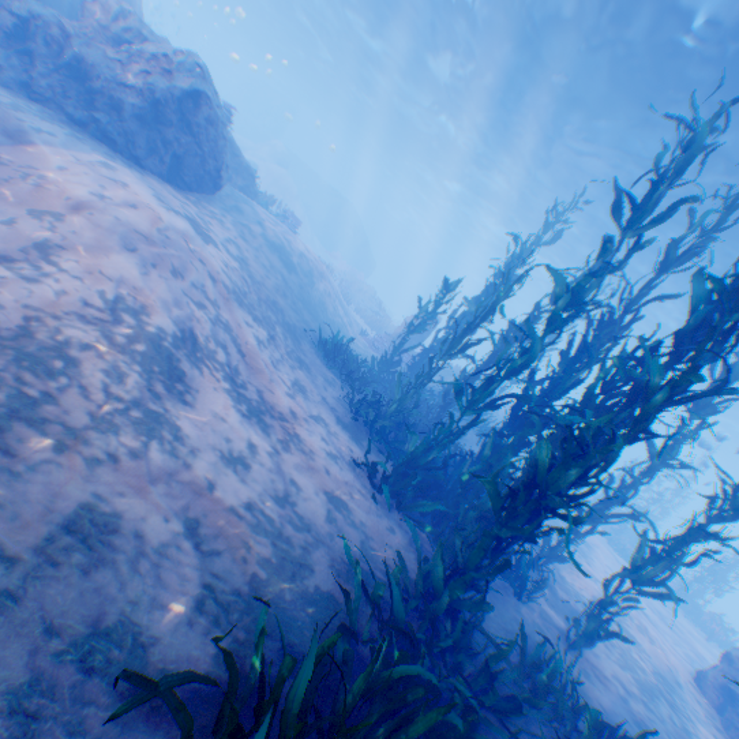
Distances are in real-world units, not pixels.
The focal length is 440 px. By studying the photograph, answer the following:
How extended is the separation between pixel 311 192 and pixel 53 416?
46542mm

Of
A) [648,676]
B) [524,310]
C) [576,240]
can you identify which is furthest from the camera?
[524,310]

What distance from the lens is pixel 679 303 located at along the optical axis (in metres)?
26.6

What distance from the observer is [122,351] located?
4.63 metres

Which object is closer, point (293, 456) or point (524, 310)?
point (293, 456)

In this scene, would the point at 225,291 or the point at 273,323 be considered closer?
the point at 225,291

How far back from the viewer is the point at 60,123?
8.77m

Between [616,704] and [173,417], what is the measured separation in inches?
312

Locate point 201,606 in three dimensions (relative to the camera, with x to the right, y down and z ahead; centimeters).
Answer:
(-125, 175, 308)

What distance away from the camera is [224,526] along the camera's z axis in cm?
388

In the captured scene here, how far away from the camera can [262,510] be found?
4.44 metres

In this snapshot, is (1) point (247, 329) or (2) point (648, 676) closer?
(1) point (247, 329)

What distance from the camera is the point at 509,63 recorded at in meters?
19.4

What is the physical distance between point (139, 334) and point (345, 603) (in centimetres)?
370

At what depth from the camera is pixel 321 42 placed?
33.9 metres

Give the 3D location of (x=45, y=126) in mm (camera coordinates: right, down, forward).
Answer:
(-5996, -4466, 8088)

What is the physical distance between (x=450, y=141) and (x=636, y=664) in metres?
31.4

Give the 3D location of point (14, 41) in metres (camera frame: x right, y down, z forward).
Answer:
(-7.53, -6.90, 9.33)

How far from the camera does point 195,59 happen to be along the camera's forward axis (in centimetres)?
1042

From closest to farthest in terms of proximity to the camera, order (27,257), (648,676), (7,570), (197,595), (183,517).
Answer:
(7,570) → (197,595) → (183,517) → (27,257) → (648,676)

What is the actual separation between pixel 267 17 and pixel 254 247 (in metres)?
37.2

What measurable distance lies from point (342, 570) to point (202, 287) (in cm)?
485

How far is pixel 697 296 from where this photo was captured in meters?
5.58
